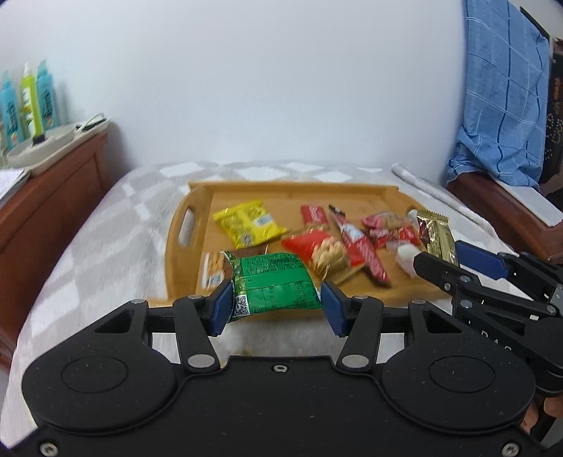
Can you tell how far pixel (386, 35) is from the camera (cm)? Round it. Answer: 48
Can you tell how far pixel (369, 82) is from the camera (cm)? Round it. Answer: 55
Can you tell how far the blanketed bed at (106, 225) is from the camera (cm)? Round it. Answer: 37
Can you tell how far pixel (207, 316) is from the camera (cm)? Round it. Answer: 9
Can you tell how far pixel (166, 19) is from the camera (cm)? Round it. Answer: 42
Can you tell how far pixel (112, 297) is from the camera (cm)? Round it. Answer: 25
